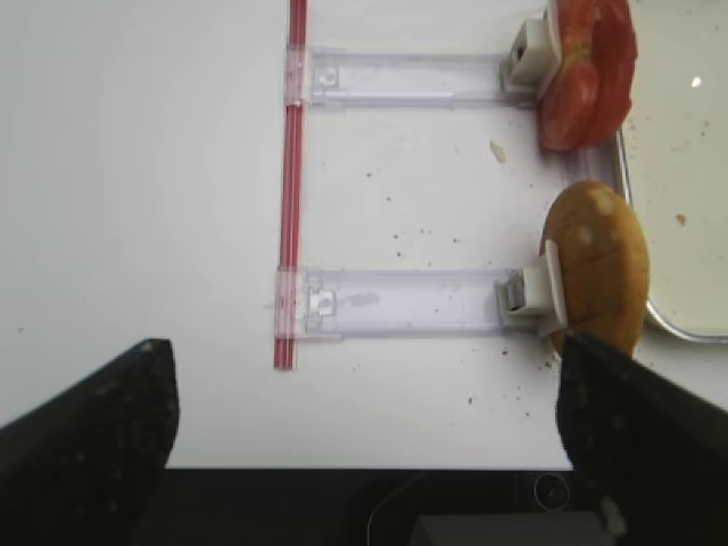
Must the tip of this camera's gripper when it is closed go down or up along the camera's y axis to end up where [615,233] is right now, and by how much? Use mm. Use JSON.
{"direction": "up", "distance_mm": 33}

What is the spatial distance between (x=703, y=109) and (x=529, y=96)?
0.107 m

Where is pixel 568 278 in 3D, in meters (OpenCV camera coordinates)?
(0.094, 0.014, 0.259)

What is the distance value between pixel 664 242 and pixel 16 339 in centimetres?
35.9

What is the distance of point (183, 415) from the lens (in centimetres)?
28.9

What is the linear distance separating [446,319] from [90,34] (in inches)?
11.00

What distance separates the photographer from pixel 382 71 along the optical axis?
34.7 centimetres

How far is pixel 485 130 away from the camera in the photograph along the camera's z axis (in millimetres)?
338

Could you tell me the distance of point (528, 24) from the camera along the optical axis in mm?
307

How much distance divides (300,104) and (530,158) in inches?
5.60

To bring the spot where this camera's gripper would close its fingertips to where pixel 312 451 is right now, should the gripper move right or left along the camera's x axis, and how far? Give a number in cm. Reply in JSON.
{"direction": "left", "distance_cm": 2.8}

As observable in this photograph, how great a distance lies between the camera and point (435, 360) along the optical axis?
300mm

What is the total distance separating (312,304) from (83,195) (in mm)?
147

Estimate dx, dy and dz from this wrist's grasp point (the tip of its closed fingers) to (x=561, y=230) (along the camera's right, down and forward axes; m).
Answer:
(0.093, -0.036, 0.146)

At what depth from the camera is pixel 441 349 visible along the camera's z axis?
0.301 m

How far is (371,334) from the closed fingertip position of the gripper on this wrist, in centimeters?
18.2

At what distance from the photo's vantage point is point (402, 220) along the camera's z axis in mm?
321

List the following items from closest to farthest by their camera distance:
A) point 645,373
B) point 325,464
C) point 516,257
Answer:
point 645,373 < point 325,464 < point 516,257

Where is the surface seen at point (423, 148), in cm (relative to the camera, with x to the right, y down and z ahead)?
(3.5, -5.9, 33.4)

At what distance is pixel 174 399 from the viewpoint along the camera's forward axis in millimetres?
123

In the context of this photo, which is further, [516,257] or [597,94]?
[516,257]

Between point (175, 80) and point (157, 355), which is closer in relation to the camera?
point (157, 355)

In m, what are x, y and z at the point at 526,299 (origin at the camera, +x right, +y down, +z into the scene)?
(0.076, 0.025, 0.264)

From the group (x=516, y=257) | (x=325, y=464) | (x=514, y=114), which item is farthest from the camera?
(x=514, y=114)

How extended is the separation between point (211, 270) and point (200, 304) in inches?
0.77

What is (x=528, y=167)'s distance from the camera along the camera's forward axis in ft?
1.089

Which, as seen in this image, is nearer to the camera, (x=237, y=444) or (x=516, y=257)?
(x=237, y=444)
